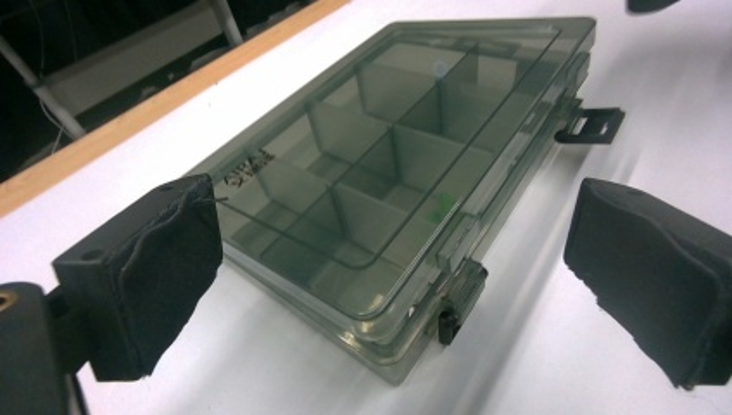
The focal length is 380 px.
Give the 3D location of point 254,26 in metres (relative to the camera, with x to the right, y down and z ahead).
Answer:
(-0.520, -0.843, 1.742)

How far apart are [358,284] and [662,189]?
16.0 cm

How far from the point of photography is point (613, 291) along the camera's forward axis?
0.263ft

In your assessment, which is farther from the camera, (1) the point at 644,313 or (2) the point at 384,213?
(2) the point at 384,213

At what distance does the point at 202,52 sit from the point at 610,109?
1.94 meters

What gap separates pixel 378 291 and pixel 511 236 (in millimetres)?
71

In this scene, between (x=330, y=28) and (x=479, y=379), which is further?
(x=330, y=28)

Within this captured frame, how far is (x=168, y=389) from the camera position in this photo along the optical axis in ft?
0.53

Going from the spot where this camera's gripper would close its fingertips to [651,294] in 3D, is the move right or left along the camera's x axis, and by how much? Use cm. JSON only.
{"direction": "right", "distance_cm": 5.0}

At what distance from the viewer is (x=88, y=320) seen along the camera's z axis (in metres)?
0.06

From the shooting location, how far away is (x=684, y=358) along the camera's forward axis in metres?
0.06

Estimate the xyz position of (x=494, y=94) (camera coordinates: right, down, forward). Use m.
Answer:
(0.069, -0.061, 0.200)

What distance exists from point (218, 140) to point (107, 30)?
1519 millimetres

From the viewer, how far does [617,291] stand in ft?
0.26

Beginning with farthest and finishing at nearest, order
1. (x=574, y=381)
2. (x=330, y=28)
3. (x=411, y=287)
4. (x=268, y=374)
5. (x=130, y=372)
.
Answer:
(x=330, y=28)
(x=268, y=374)
(x=574, y=381)
(x=411, y=287)
(x=130, y=372)

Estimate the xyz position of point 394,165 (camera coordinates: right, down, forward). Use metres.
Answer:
(0.016, -0.024, 0.210)

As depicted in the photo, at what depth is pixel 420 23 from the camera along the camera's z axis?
262mm

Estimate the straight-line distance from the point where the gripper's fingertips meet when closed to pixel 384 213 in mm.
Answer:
50

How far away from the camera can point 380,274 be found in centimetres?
18.0

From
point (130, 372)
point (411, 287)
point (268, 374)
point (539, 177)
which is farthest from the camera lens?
point (539, 177)

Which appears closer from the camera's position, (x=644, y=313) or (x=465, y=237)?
(x=644, y=313)

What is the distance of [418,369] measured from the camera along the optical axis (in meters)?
0.15

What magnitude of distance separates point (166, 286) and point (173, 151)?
249 mm

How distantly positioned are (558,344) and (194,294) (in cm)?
13.4

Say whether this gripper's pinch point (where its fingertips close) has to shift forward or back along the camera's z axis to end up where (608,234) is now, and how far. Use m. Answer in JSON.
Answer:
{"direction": "back", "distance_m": 0.027}

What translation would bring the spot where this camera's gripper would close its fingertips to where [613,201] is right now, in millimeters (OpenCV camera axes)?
(48, 3, -28)

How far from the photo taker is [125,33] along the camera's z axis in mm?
1439
